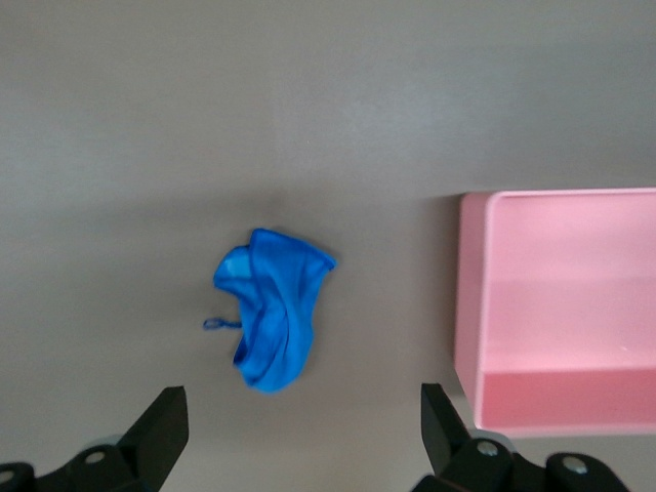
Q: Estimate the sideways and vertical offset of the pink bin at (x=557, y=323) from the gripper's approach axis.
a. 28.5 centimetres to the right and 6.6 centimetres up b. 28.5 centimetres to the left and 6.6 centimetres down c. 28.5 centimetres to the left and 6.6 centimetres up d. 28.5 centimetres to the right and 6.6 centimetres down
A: d.
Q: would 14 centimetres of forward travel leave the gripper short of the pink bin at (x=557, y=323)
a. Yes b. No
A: a.
